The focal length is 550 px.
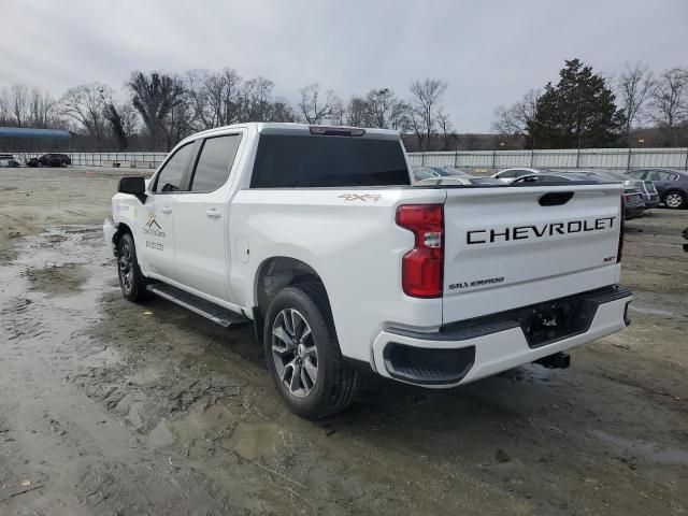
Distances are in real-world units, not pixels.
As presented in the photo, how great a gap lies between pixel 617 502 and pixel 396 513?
1146mm

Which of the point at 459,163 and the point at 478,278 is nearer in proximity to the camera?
the point at 478,278

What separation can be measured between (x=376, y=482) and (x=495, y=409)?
4.10 ft

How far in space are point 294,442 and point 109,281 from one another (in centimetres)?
569

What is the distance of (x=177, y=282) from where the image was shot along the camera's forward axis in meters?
5.39

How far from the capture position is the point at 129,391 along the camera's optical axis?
4184 mm

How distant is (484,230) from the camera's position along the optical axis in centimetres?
293

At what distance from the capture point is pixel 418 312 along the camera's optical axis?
2.82 m

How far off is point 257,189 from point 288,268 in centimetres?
66

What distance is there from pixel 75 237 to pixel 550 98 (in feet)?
197

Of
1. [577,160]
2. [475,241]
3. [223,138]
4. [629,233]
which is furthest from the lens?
[577,160]

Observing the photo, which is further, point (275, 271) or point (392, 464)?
point (275, 271)

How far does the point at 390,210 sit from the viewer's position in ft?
9.36

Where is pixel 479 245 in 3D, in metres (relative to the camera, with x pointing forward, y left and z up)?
(2.93, -0.72, 0.07)

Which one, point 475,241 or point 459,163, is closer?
point 475,241

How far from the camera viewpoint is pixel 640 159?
123 feet

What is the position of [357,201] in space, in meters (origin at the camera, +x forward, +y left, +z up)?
(3.09, -0.08, 0.32)

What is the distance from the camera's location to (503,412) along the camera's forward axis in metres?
3.84

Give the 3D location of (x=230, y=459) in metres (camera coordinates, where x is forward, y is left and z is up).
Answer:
(3.25, 0.67, -1.19)

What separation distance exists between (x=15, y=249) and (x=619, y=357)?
413 inches

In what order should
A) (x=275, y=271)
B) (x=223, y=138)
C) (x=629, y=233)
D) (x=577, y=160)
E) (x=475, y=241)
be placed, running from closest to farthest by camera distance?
(x=475, y=241), (x=275, y=271), (x=223, y=138), (x=629, y=233), (x=577, y=160)

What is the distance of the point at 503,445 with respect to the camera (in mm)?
3391

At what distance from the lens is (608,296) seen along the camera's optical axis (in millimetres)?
3682
